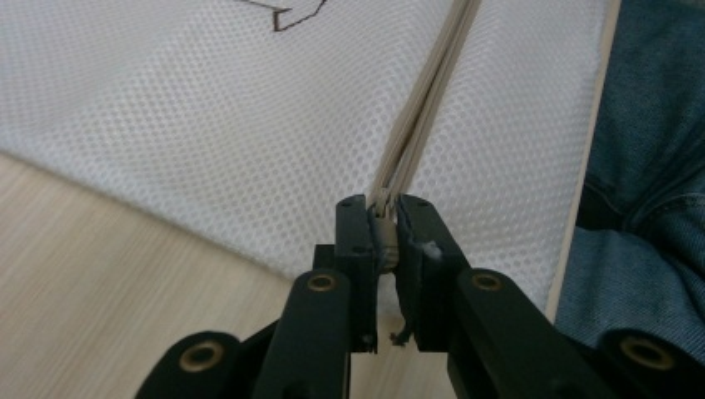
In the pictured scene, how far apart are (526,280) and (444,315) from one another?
6.6cm

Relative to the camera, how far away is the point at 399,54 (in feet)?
0.592

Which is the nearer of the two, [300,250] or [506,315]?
[506,315]

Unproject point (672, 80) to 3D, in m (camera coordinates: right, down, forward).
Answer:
(0.227, -0.083, 0.252)

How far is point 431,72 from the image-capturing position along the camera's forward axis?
0.563 feet

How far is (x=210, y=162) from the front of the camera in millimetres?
162

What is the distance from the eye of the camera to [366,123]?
16.2 cm

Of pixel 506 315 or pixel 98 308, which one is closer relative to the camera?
pixel 506 315

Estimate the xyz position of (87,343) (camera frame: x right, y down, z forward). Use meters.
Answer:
(-0.097, 0.053, 0.132)

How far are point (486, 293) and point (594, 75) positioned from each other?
173 mm

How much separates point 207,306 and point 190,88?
0.106 meters

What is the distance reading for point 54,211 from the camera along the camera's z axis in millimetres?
151

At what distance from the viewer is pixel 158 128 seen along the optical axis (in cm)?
16.7

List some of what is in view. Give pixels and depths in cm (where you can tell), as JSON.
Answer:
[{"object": "mesh", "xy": [207, 125]}, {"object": "zipper tape", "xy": [428, 107], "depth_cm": 16.2}]

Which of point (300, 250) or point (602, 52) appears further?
point (602, 52)

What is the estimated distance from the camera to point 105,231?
0.488 ft

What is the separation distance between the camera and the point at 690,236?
0.216m

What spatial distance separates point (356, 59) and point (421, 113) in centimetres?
4.9
